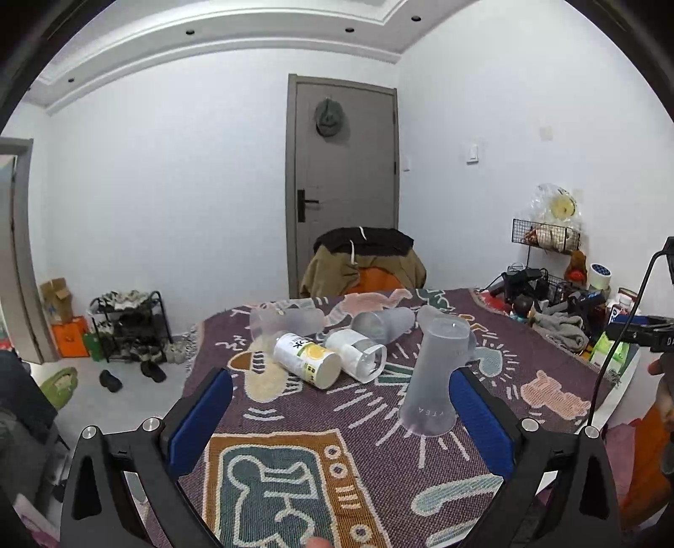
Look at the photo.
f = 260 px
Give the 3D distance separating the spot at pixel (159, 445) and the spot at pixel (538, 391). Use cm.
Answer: 52
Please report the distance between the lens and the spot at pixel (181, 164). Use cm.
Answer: 143
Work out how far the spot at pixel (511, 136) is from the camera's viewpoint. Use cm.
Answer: 84
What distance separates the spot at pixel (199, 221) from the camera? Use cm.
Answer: 162
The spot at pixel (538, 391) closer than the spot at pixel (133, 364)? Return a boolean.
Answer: true
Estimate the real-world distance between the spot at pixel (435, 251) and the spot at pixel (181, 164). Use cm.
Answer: 187
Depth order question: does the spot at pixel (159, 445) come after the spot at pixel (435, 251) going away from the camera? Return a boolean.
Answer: false
